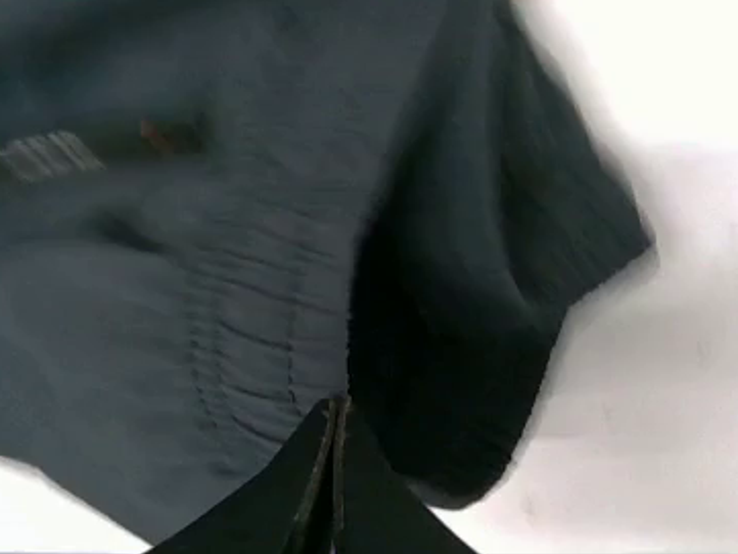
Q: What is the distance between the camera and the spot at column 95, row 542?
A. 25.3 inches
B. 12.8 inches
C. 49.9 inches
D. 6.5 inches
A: B.
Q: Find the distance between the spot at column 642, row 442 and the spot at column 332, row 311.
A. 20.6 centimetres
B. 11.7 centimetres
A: B.
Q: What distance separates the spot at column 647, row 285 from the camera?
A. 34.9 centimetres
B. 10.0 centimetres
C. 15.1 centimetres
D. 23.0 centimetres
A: D.
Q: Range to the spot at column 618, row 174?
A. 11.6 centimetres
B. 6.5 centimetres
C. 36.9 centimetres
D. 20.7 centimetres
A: D.
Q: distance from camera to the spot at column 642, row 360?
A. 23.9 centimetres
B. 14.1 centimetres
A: A.
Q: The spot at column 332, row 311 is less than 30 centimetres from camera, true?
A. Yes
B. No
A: A.
